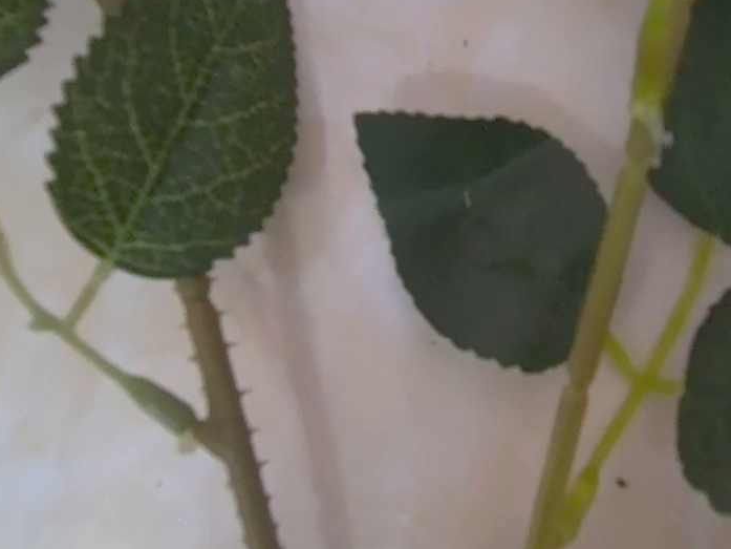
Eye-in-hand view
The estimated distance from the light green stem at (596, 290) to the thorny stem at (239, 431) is 2 inches.
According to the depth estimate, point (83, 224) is 4 inches from the camera.
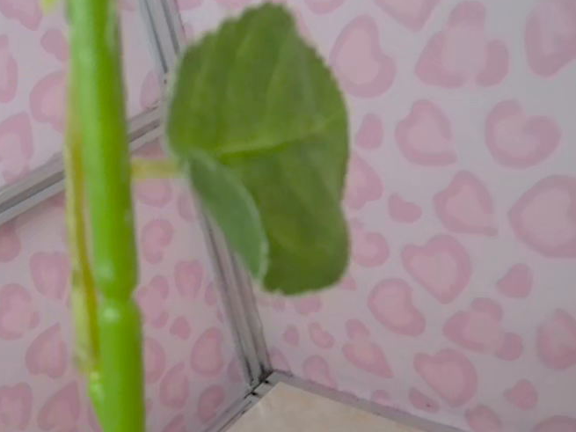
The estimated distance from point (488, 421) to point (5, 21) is 27 inches.
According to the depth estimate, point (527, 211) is 24 inches from the camera.
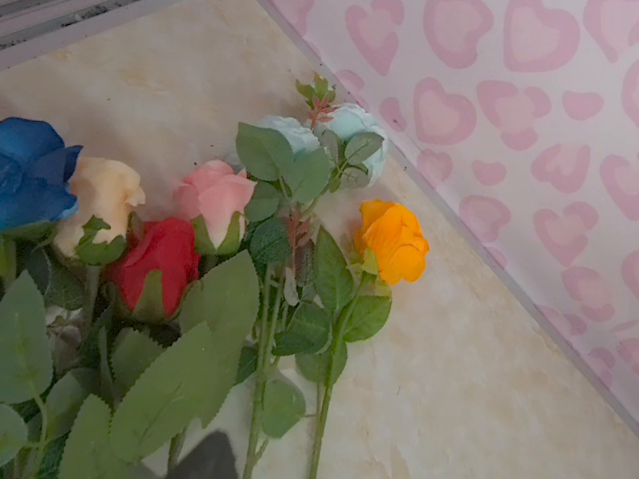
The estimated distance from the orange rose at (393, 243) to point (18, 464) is 10 inches.
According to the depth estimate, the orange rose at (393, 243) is 18 inches from the camera.
